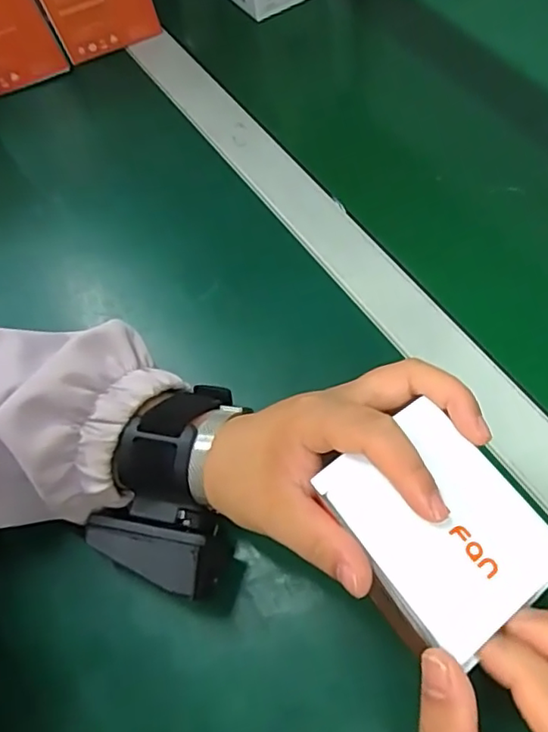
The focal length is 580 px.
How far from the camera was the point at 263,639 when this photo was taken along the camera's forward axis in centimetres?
30.8

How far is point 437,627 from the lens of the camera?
0.20 meters

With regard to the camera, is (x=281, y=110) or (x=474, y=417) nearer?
(x=474, y=417)

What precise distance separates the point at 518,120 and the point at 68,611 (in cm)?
50.4

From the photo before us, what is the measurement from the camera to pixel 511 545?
20.4cm

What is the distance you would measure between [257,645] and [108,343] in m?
0.17

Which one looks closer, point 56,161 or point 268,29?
point 56,161

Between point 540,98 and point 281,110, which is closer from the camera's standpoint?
point 540,98

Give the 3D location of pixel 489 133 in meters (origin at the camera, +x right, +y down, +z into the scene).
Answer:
(0.209, -0.223, 0.517)

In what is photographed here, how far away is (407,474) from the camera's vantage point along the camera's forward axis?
0.694 ft

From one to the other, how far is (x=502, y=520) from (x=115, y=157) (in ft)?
1.39

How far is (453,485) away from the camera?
0.722 feet

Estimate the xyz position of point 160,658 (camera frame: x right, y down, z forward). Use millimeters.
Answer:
(-53, 146, 313)

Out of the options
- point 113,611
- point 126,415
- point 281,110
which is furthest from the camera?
point 281,110

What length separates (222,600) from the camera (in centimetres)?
32.0

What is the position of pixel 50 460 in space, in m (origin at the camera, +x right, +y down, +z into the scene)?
(-0.099, 0.042, 0.290)

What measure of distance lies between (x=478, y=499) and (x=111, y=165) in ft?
1.34

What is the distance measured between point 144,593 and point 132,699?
47 millimetres

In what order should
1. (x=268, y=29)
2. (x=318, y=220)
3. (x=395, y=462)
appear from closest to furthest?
(x=395, y=462)
(x=318, y=220)
(x=268, y=29)

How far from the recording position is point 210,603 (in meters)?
0.32

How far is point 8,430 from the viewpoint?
28.6 cm

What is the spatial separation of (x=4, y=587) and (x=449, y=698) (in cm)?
24.7

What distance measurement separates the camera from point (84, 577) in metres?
0.34
